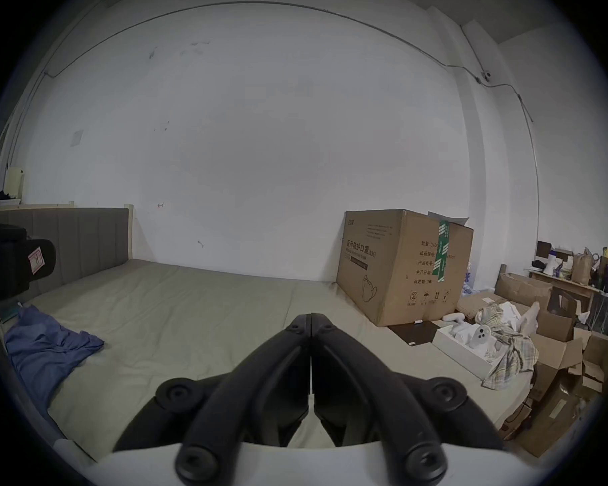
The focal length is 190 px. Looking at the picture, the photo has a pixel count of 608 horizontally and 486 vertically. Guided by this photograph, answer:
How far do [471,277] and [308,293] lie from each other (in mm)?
1616

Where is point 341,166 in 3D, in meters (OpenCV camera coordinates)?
(0.253, -0.514, 1.196)

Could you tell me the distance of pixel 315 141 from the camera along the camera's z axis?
1.144 metres

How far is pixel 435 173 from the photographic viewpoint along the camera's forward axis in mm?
1320

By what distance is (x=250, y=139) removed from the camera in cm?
107.9

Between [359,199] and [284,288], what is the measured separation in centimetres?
76.8

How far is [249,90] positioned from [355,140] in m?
0.836

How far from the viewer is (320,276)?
50.49 inches

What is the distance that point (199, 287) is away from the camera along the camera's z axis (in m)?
0.833

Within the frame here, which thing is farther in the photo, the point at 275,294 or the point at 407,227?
the point at 275,294

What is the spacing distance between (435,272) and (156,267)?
1536 mm

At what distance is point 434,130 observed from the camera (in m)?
1.258

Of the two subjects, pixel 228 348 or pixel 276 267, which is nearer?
pixel 228 348

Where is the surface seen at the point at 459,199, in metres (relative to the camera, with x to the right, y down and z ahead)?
(1.522, -0.423, 1.419)

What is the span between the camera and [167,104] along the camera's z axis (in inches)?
35.79

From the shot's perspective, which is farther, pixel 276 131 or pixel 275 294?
pixel 276 131

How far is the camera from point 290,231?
1.207 m

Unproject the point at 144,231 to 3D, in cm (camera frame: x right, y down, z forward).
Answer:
(-111.0, -7.5, 102.3)

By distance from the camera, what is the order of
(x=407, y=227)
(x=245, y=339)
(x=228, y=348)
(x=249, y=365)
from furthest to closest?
1. (x=407, y=227)
2. (x=245, y=339)
3. (x=228, y=348)
4. (x=249, y=365)

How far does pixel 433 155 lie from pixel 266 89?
57.49 inches

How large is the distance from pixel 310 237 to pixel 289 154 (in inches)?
21.84

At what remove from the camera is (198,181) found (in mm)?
1059

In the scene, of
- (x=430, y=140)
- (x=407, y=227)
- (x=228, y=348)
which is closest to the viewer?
(x=228, y=348)
